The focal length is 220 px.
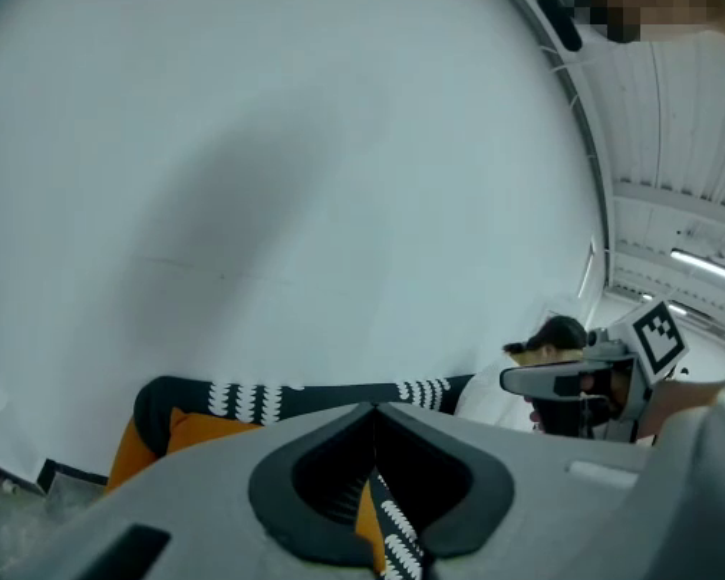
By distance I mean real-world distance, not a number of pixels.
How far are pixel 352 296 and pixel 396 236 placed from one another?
210 mm

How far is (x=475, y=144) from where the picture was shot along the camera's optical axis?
633 mm

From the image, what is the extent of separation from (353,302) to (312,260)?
0.536 ft

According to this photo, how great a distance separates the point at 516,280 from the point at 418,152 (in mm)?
866

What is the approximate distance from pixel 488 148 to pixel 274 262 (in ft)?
2.769

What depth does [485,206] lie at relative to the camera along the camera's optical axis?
28.91 inches

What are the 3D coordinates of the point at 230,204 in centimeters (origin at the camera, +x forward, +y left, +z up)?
(39.7, 27.1, 17.7)

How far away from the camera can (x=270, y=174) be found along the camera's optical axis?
41.5 cm

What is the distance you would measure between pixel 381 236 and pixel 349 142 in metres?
0.247

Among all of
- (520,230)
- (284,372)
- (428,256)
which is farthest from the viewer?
(520,230)

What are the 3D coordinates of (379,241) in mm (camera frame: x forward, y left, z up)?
(576, -46, 130)

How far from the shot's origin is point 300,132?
41.3 centimetres

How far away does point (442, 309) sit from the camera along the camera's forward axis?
2.531 feet

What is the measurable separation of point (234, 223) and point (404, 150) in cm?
46.3

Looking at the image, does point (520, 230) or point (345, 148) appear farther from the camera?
point (520, 230)

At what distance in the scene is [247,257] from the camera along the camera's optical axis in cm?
44.2

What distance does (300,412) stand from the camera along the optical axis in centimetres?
52.9

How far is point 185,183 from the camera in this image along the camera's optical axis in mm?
342

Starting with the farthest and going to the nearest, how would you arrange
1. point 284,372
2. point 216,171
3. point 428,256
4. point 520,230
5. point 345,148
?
point 520,230
point 428,256
point 284,372
point 345,148
point 216,171

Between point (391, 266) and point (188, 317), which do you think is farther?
point (391, 266)

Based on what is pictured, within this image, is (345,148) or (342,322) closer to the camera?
(345,148)

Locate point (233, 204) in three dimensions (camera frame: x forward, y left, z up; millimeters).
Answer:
(399, 266, 177)

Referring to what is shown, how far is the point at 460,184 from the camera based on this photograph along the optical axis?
64.8 cm
